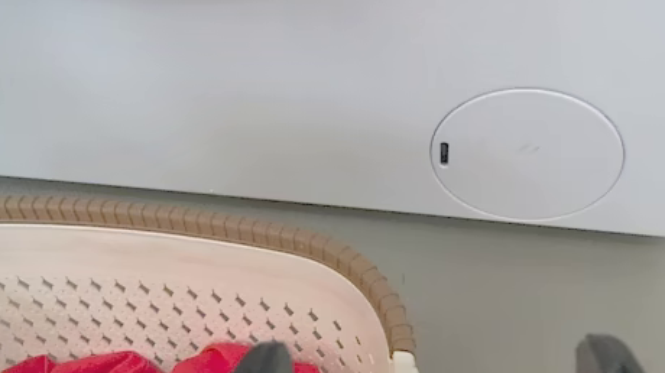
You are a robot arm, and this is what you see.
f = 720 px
<question>I need the width of the round white cover. Report lengths in cm. Digits only.</question>
<answer>10.7</answer>
